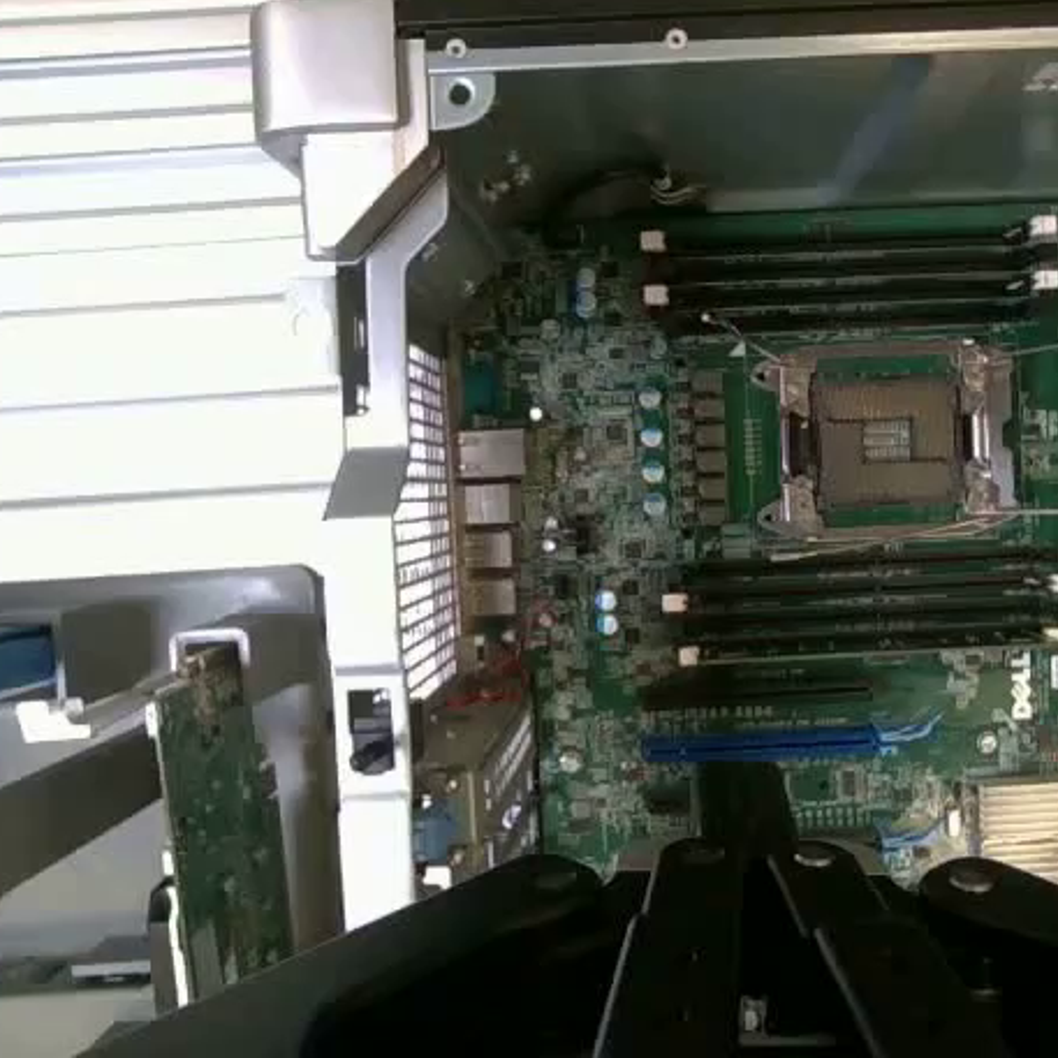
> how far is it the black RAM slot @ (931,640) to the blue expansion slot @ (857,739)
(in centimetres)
4.8
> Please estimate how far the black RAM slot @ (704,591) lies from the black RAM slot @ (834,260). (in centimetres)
13.6
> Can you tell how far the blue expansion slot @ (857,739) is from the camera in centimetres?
35.0
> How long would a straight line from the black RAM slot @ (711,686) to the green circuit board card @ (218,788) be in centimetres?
18.2
